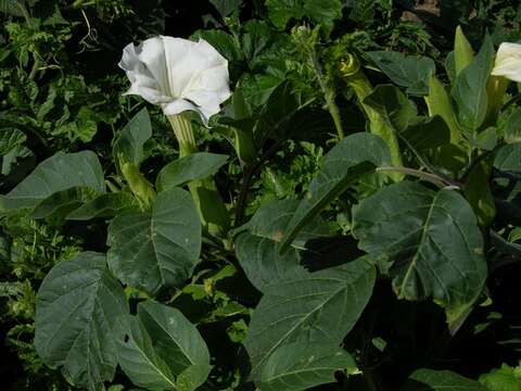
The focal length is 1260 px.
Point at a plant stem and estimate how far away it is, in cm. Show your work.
Position in the image: (327, 95)
Endpoints: (312, 52), (343, 137)
Apparent span = √((343 − 312)² + (137 − 52)²) = 90 px
Actual span ≈ 9.5 cm
Depth = focal length × actual span / apparent span = 1260 × 9.5 / 90 = 133.0 cm
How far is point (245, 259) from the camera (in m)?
1.278
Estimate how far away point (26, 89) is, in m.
1.680
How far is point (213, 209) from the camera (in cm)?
135.3
